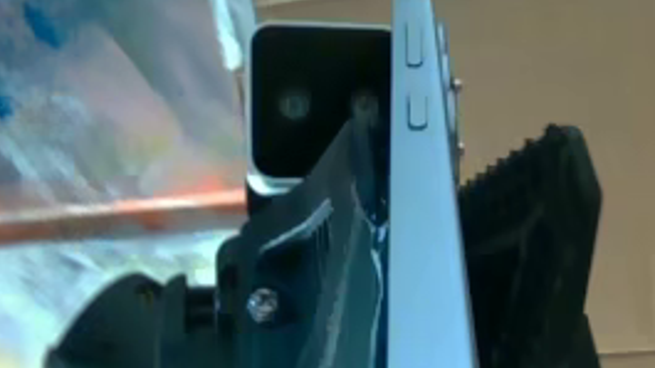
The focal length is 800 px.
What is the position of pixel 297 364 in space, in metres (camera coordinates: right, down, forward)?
(-0.005, 0.036, 0.159)

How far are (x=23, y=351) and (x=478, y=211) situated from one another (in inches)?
38.44

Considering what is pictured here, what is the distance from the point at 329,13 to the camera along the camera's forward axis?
788mm

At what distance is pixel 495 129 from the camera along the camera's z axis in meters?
0.754

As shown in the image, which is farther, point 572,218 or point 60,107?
point 60,107

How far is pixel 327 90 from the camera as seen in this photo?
20.9 centimetres

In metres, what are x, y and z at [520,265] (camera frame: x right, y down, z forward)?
(0.029, 0.012, 0.116)

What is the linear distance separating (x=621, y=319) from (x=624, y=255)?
65 mm

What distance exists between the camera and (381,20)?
30.40 inches

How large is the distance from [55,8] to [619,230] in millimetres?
625

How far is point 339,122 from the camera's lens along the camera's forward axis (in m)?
0.208

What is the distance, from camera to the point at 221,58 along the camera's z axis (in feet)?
2.756

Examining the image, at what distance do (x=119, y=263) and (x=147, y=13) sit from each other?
0.279 meters

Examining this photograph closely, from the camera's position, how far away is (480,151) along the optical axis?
30.06 inches

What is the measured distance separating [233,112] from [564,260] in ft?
2.478

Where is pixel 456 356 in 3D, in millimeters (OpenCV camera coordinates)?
(13, 18, 80)

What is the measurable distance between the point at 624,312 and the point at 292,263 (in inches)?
25.80

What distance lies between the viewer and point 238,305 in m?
0.179

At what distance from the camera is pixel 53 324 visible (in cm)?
98.3
